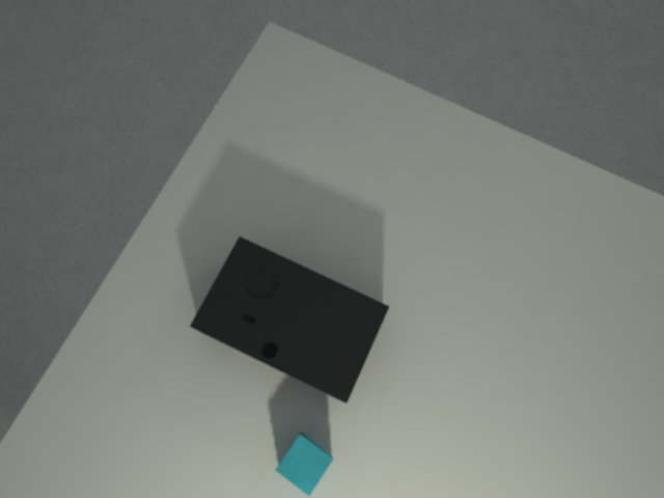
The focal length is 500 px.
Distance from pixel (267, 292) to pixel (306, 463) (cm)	18.7
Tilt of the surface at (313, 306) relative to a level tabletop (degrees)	0
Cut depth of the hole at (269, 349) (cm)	1.5
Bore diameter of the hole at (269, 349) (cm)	1.9
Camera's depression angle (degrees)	74
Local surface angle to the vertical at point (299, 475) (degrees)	90
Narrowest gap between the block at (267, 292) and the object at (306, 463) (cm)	5.0
